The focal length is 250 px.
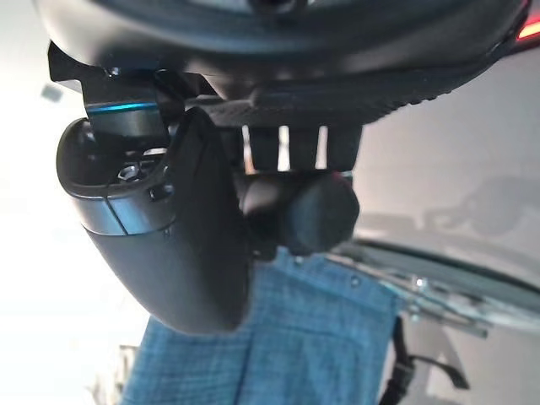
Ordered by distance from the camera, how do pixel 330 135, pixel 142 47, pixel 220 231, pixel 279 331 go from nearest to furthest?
pixel 142 47
pixel 220 231
pixel 330 135
pixel 279 331

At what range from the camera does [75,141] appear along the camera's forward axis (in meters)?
0.061

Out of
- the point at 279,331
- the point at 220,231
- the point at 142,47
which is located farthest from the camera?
the point at 279,331

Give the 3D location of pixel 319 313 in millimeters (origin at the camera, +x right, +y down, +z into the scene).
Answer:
(51, 105, 260)

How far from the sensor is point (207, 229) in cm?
6.5

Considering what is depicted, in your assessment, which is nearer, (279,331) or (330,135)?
(330,135)

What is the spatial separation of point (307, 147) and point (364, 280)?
24.6cm

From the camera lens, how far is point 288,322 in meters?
0.232

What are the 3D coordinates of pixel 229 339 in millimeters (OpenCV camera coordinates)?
(-30, 98, 193)

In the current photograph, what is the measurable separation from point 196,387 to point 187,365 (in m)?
0.017

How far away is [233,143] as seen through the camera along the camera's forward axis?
0.114 metres

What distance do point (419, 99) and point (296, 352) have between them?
0.229 metres

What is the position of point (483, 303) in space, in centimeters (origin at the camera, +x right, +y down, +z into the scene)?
(26.3, 11.4, 31.1)

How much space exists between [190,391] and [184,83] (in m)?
0.187

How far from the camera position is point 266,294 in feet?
0.744

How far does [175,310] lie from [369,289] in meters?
0.294

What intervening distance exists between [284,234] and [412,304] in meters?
0.357

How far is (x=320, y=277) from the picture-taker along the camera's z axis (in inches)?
10.69

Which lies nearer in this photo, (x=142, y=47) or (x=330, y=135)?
(x=142, y=47)

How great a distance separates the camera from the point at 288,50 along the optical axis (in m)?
0.045

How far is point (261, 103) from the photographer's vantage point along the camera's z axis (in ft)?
0.191

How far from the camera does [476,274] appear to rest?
0.281 meters

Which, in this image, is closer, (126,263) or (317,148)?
(126,263)
